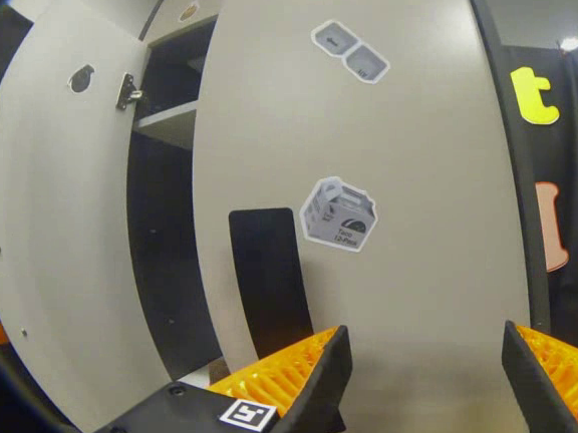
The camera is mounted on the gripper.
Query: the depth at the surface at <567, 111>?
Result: ~767 millimetres
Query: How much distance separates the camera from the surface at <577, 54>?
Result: ~718 millimetres
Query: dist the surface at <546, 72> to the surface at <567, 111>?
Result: ~222 millimetres
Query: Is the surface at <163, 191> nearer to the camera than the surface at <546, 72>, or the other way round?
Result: the surface at <163, 191>
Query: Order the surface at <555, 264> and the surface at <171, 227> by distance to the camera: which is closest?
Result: the surface at <171, 227>
